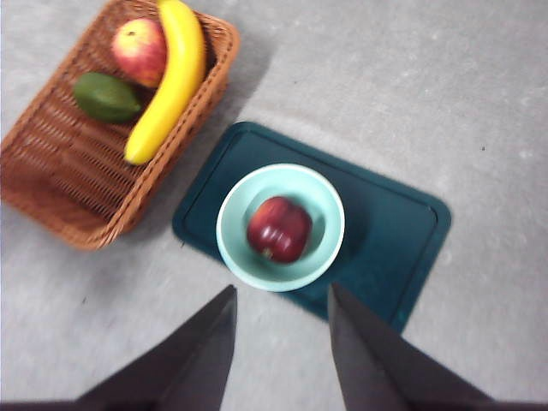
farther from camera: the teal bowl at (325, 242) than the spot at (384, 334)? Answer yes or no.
Yes
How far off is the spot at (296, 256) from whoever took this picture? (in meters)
0.370 meters
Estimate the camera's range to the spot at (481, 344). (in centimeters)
35.1 centimeters
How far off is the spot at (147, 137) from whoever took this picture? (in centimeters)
41.9 centimeters
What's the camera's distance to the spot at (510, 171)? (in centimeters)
39.7 centimeters
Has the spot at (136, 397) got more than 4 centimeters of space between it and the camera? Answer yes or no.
Yes
